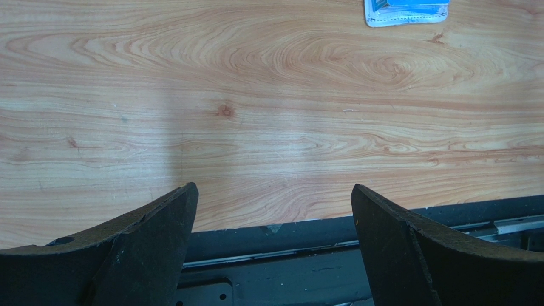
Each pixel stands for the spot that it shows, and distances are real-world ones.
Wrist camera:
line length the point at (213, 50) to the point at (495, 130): 368 mm.
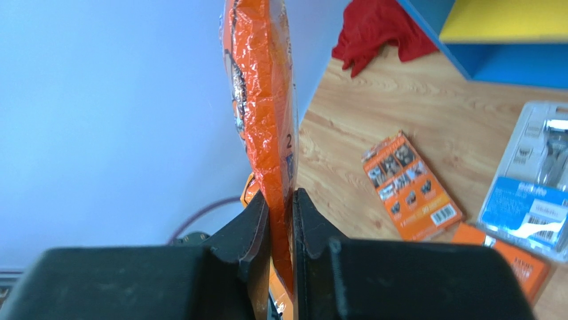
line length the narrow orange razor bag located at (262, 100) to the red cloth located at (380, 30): 604 mm.
